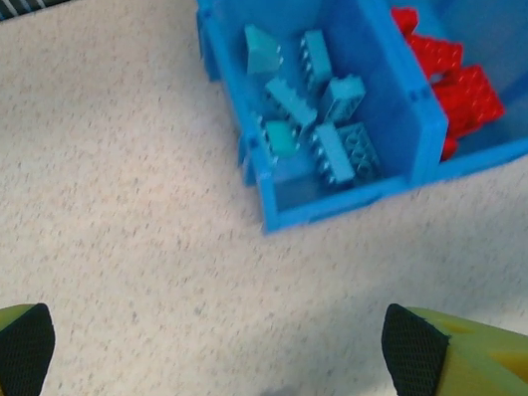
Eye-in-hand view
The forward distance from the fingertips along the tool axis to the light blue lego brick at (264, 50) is 0.379m.
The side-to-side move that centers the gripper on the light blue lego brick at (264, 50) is 0.049m right.
